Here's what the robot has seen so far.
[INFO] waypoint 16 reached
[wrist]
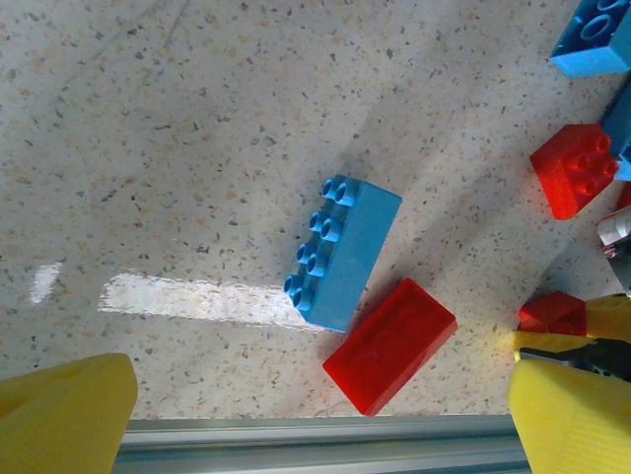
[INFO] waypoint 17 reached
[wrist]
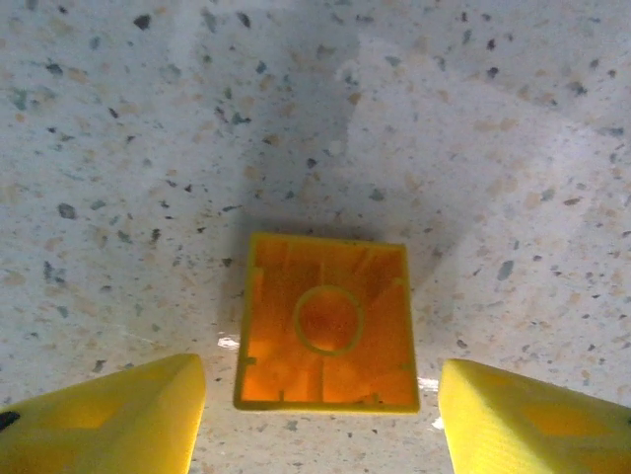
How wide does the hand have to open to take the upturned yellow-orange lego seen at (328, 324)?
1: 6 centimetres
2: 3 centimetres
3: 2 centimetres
2
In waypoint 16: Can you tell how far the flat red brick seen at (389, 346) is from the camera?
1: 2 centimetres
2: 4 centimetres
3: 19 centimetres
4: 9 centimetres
3
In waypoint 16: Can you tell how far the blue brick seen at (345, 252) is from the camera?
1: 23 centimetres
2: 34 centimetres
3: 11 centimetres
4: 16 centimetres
4
